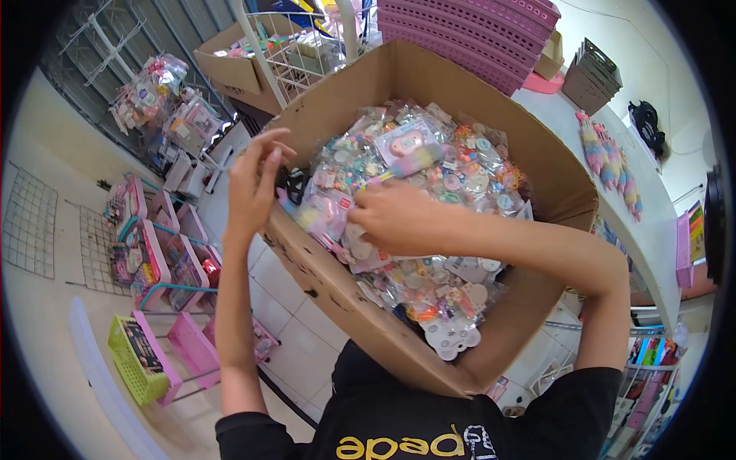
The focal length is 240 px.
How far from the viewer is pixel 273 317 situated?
48.47 inches

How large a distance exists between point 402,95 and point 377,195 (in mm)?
289

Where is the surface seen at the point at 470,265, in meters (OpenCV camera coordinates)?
(0.156, 0.059, 0.314)

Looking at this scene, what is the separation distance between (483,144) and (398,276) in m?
0.248

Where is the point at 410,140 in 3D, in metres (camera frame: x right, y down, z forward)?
(0.073, -0.130, 0.343)

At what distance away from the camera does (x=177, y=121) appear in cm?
81.2

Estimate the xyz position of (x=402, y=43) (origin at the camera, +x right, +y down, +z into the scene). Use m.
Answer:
(0.063, -0.285, 0.287)

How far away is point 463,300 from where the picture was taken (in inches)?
12.24

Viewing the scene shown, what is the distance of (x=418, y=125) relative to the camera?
354 mm

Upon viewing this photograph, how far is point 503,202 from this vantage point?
1.004ft

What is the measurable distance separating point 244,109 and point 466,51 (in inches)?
43.28

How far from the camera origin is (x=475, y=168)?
0.319 metres

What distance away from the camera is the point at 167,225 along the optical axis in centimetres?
101.2

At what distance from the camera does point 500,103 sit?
259 millimetres

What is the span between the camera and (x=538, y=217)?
1.102 ft
